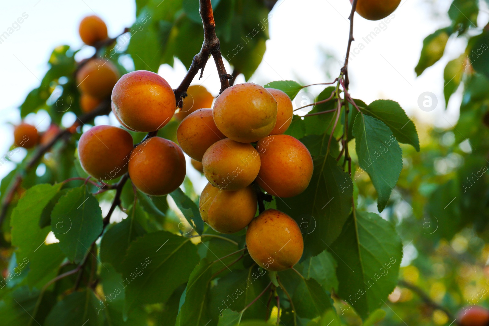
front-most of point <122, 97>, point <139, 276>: Point <122, 97>.
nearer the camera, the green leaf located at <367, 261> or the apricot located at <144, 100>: The apricot.
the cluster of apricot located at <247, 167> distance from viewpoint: 11.1 inches.
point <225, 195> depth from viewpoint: 11.6 inches.
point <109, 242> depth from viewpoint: 16.0 inches.
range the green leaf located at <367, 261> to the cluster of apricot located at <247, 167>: 5.8 inches.
